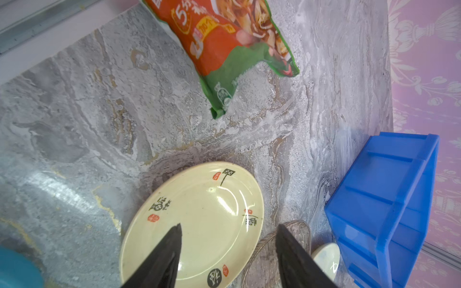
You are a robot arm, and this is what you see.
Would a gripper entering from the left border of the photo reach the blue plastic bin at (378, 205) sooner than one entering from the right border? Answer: no
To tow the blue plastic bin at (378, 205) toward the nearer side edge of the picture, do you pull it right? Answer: yes
